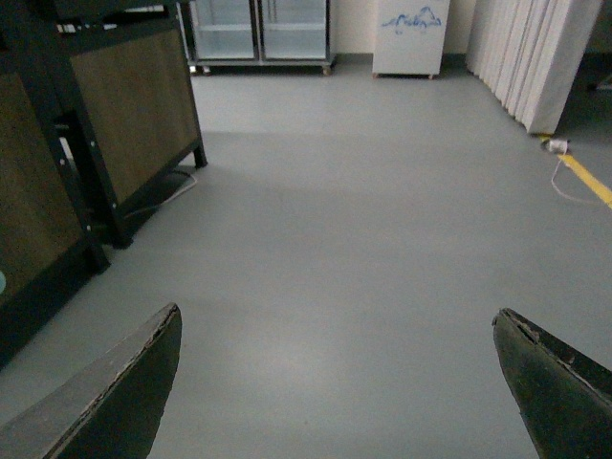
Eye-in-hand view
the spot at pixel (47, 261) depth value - 93.5 cm.
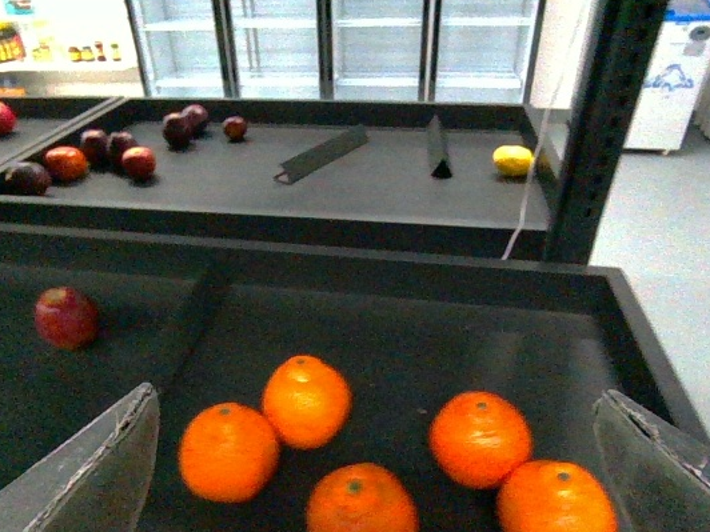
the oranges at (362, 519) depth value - 41.0 cm.
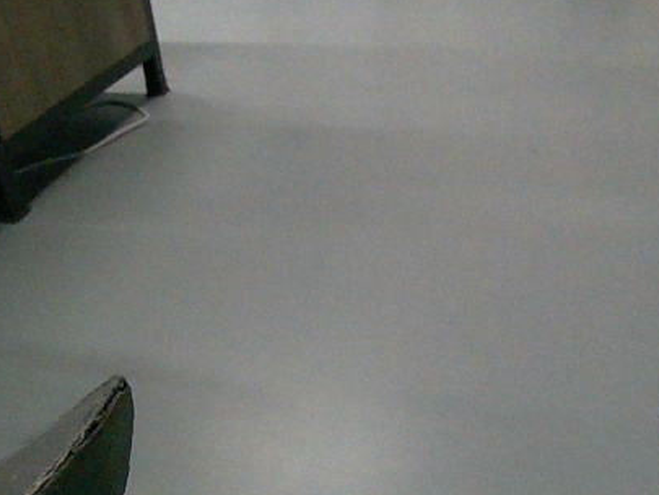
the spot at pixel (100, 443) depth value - 8.6 cm.
